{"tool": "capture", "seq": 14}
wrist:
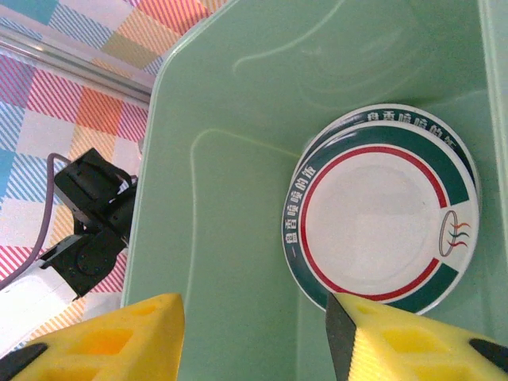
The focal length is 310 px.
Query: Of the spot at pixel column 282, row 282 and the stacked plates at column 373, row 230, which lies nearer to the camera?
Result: stacked plates at column 373, row 230
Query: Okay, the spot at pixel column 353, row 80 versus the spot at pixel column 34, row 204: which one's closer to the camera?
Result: spot at pixel column 353, row 80
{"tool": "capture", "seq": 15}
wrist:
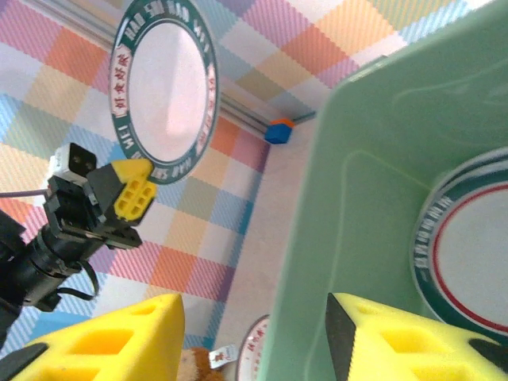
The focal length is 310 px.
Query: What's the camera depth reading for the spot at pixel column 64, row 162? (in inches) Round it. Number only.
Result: 14
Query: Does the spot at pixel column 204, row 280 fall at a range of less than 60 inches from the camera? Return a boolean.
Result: True
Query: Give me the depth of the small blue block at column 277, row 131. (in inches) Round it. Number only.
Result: 29
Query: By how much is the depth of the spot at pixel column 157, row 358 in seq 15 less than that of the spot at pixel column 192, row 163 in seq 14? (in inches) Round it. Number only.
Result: 8
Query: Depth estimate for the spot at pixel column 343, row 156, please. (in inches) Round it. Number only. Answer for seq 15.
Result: 13
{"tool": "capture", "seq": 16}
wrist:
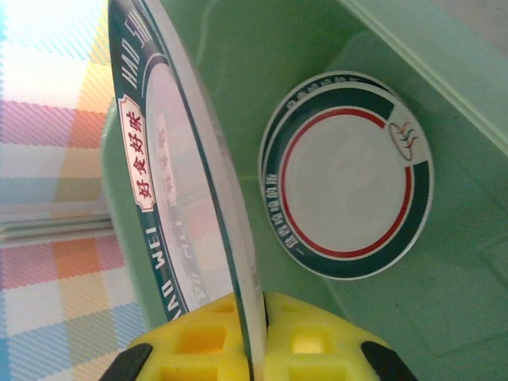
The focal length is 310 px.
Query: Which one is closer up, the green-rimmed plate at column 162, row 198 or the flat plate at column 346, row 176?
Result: green-rimmed plate
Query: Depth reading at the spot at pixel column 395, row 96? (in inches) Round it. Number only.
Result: 10
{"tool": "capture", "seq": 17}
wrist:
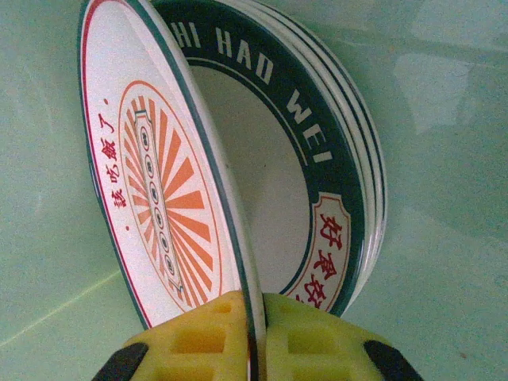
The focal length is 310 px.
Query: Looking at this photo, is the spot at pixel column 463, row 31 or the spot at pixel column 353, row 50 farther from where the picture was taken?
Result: spot at pixel column 353, row 50
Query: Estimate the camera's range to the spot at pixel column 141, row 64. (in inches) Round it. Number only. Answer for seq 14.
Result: 25
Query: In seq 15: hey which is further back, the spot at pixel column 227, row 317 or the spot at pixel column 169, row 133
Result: spot at pixel column 227, row 317
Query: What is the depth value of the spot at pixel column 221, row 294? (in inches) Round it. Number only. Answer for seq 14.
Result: 11
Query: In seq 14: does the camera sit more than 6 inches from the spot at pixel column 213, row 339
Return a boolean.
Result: True
